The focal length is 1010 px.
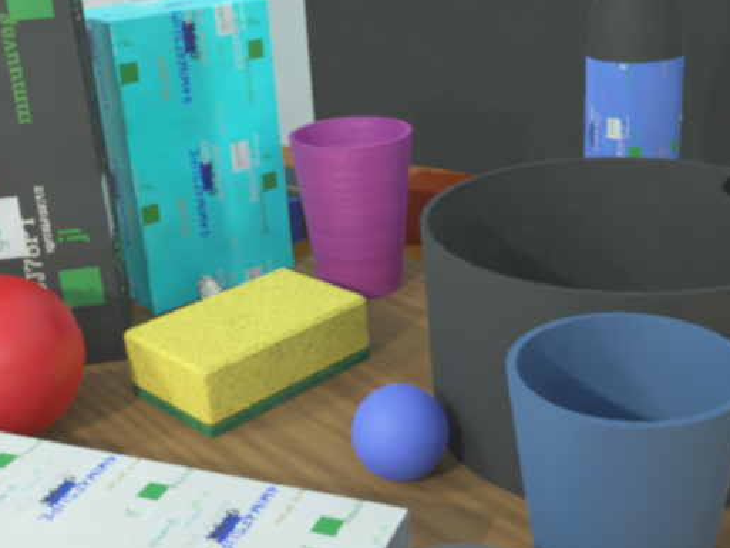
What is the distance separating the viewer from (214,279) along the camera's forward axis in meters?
0.604

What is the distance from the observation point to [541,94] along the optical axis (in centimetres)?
99.6

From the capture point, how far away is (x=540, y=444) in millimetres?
301

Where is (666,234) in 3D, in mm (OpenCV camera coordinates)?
(151, -20, 506)

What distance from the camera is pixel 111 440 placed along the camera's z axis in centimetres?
46.9

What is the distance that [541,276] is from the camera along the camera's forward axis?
1.717ft

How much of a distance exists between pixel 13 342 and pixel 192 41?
0.209 metres

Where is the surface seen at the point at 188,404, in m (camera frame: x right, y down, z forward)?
(-0.081, 0.060, 0.468)

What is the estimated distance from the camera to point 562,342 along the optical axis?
1.122ft

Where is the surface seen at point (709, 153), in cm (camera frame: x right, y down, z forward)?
(31.2, -10.9, 91.0)

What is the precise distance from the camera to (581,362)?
13.63 inches

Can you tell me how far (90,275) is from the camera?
20.55 inches

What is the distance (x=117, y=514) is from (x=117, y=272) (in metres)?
0.204

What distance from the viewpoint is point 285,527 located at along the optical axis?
342 mm
